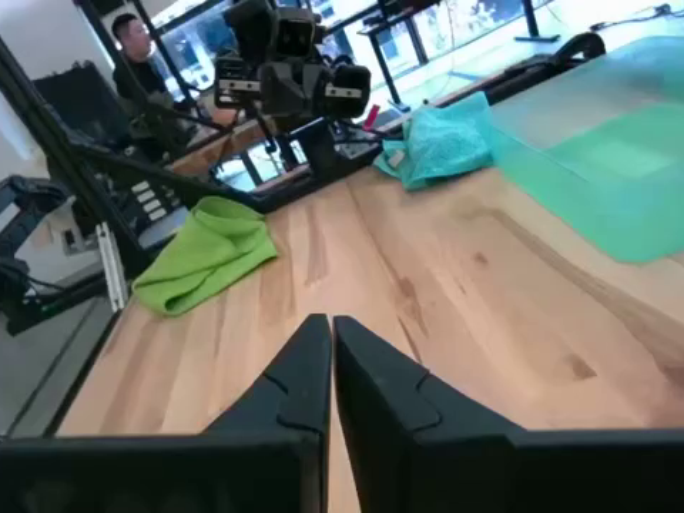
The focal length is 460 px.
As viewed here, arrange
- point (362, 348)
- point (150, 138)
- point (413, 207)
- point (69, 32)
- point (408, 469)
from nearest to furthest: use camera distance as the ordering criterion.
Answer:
point (408, 469), point (362, 348), point (413, 207), point (150, 138), point (69, 32)

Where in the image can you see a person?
[136,44]

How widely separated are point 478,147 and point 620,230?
22.0 cm

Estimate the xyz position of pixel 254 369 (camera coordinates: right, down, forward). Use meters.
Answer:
(-0.078, 0.100, 0.405)

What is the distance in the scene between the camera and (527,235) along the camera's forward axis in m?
0.411

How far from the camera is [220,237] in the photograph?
647mm

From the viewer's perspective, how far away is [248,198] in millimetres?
740

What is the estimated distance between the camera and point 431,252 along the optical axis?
451mm

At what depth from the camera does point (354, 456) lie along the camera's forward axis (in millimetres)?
88

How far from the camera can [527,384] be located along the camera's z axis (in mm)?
285

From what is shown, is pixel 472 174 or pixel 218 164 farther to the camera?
pixel 218 164

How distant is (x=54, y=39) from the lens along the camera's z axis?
3266 millimetres

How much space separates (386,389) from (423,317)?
31.0 centimetres

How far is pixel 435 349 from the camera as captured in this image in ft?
1.111

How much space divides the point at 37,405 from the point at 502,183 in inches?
109.79

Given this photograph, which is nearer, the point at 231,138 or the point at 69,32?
the point at 231,138

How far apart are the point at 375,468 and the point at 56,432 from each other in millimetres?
497

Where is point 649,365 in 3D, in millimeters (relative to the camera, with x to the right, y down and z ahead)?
(165, 59, 266)
